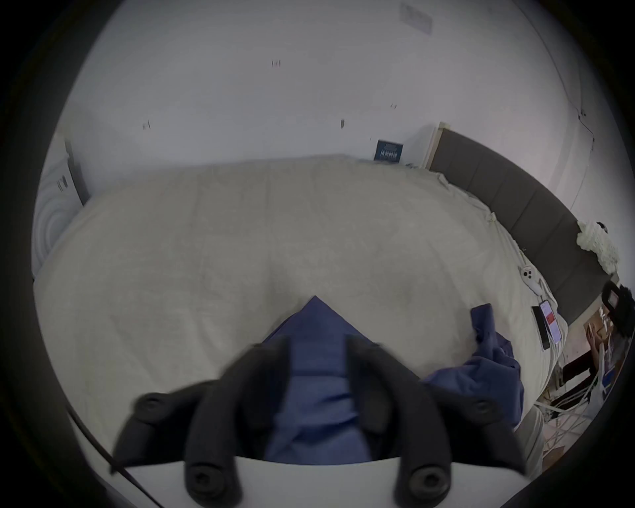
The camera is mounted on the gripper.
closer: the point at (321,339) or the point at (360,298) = the point at (321,339)
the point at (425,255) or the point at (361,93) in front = the point at (425,255)
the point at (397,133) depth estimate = 86.1 centimetres
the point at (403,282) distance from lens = 33.3 centimetres
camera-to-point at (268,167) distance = 66.8 centimetres
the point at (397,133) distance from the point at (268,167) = 75.7 centimetres
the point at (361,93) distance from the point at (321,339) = 102.3 centimetres
